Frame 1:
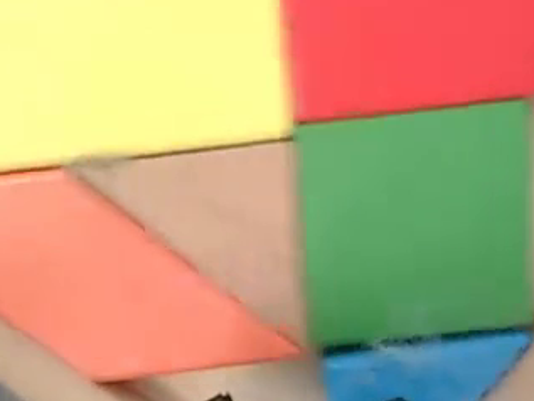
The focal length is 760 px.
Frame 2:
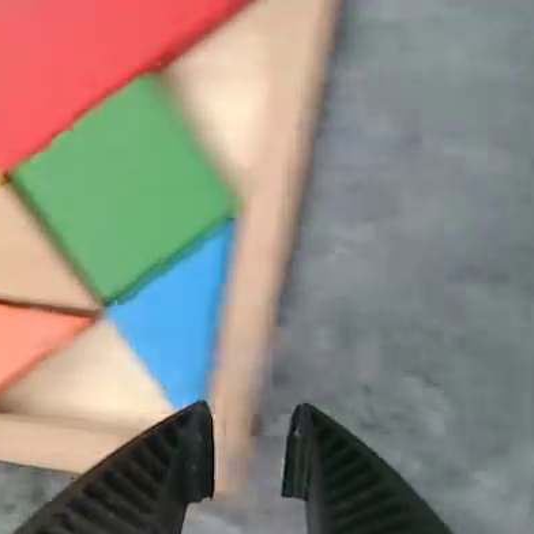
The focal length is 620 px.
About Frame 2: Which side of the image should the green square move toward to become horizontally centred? right
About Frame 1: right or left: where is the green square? right
